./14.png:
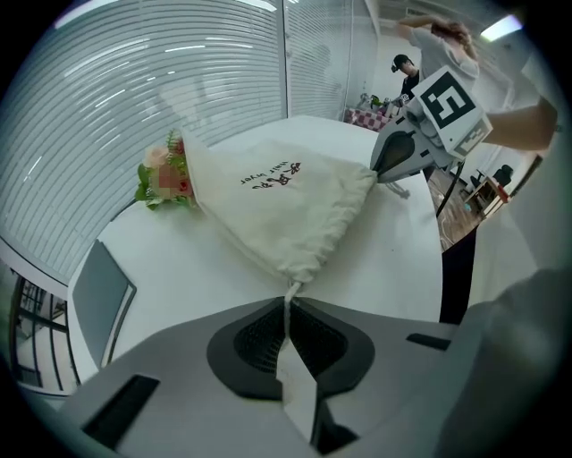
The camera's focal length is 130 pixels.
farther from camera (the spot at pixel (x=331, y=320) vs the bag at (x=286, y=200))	The bag at (x=286, y=200)
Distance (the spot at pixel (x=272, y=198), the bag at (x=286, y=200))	1.9 centimeters
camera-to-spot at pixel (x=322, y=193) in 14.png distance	17.5 centimeters
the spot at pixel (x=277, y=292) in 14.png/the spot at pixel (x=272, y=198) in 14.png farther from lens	The spot at pixel (x=272, y=198) in 14.png
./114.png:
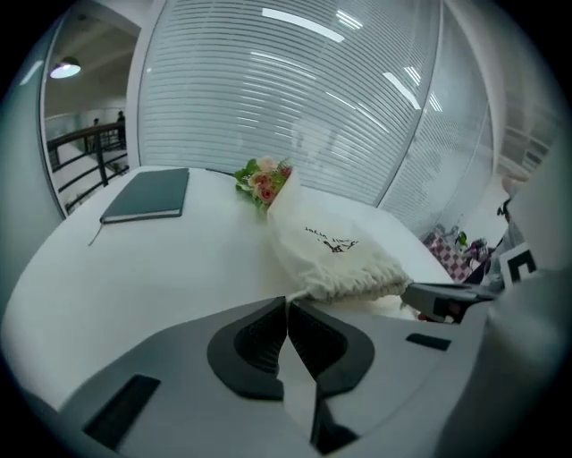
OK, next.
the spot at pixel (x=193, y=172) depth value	33.6 centimeters
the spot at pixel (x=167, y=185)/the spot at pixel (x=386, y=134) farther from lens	The spot at pixel (x=386, y=134)
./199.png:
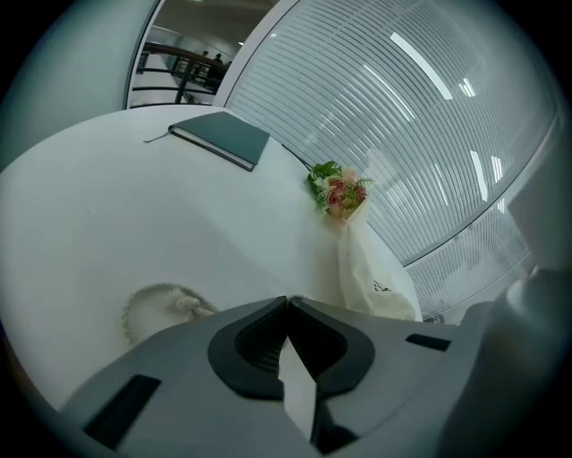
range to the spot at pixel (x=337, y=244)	23.0 centimeters
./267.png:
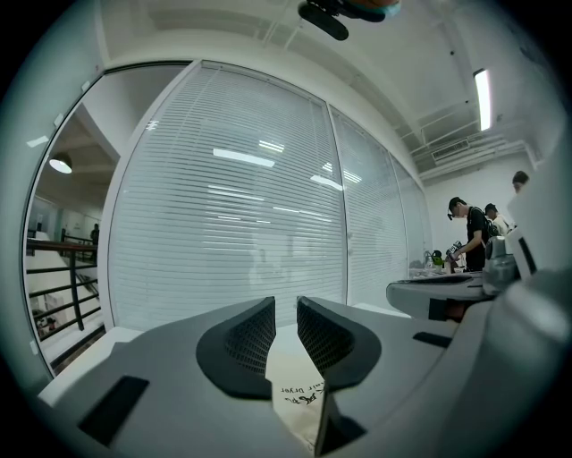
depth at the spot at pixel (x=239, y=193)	51.3 centimeters
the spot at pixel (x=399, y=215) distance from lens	122.0 centimeters
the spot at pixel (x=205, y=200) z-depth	44.9 centimeters
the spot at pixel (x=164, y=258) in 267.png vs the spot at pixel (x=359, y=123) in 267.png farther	The spot at pixel (x=359, y=123) in 267.png
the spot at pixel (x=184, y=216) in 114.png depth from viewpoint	19.4 centimeters
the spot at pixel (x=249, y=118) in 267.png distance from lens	58.5 centimeters
